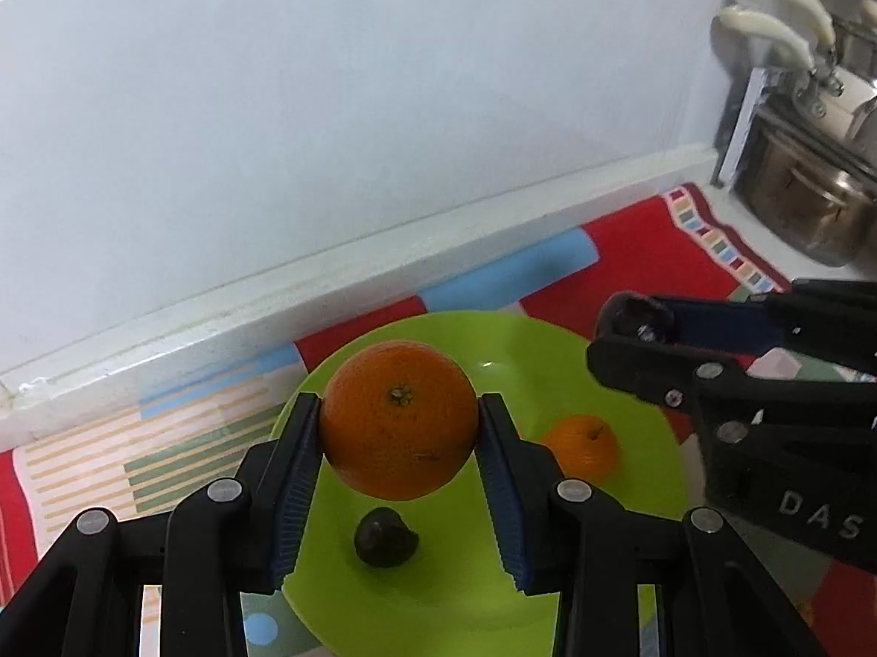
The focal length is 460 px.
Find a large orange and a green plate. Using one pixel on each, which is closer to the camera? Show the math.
Large orange: pixel (401, 406), depth ~ 9.6 cm
Green plate: pixel (442, 624), depth ~ 16.1 cm
Compare the depths: 9.6 < 16.1
Answer: large orange
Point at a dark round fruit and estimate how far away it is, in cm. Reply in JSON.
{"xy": [385, 544], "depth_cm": 17.5}
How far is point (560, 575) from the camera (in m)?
0.062
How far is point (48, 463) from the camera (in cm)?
20.1
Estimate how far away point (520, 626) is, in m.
0.157
